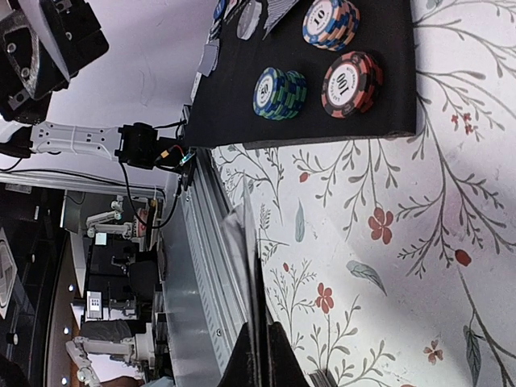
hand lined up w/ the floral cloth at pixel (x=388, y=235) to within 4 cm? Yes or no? no
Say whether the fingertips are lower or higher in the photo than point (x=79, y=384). higher
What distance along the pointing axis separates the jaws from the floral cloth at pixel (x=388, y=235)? 4.3 cm
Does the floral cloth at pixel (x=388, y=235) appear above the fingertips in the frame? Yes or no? yes
